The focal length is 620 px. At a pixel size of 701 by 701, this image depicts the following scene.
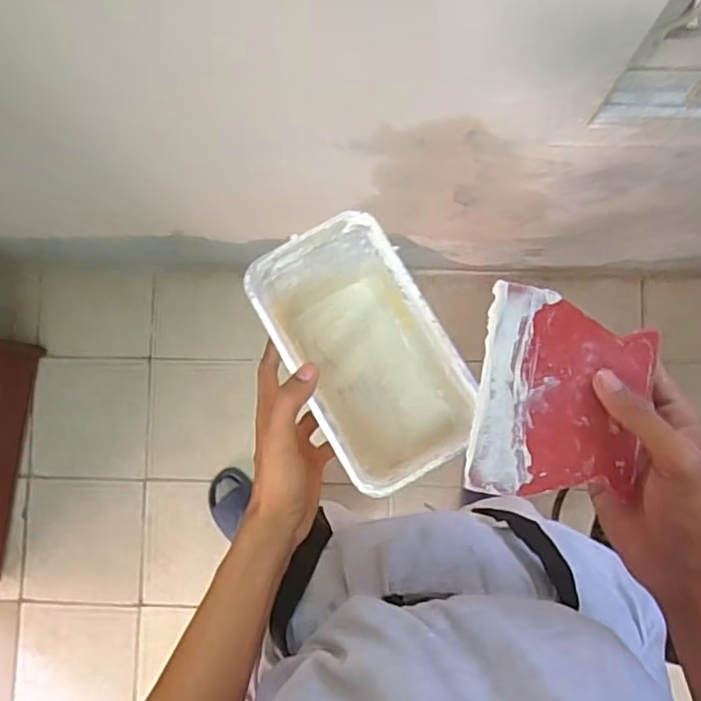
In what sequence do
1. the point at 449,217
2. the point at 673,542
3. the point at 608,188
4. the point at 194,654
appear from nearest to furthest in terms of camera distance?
the point at 673,542 → the point at 194,654 → the point at 608,188 → the point at 449,217

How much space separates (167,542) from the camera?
1.575 metres

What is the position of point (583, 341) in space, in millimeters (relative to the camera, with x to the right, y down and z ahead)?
(142, -5, 375)

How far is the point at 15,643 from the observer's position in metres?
1.548

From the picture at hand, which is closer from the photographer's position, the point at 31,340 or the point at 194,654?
the point at 194,654

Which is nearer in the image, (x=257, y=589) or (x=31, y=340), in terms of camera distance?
(x=257, y=589)

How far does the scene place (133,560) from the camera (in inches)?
61.00

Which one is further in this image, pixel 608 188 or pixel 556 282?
pixel 556 282

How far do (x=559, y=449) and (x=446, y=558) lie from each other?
0.577ft

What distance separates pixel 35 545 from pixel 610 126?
157.8cm

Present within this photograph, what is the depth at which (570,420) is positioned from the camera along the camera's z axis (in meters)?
0.373

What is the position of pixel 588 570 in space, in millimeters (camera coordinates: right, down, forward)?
(207, 191, 536)

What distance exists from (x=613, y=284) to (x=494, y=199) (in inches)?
24.59

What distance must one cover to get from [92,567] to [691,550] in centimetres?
153.8

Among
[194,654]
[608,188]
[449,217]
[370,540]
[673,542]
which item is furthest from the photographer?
[449,217]

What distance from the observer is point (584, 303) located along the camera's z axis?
1.569m

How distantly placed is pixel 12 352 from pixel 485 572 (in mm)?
1393

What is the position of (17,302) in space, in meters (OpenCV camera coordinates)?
(-0.845, -0.121, 1.598)

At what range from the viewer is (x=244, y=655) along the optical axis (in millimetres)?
428

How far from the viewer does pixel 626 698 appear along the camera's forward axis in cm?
32.5

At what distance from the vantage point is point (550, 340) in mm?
375

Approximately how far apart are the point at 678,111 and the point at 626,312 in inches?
33.17

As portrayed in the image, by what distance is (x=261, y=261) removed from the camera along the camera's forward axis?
477 mm
